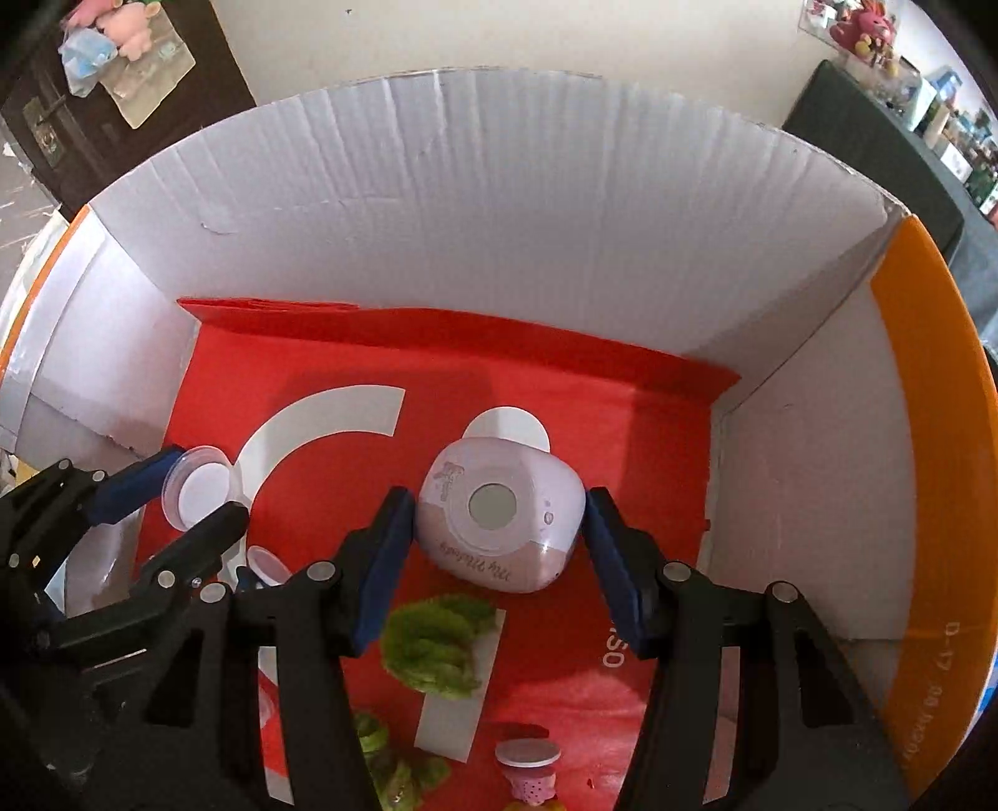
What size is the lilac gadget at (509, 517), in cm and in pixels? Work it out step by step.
Physical span ≈ 4.7 cm
Endpoints: (421, 488), (575, 539)
Span in pixels = sqrt((575 - 421)^2 + (539 - 488)^2) = 162 px
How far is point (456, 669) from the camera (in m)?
0.088
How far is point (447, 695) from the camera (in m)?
0.088
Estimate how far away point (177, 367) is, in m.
0.151
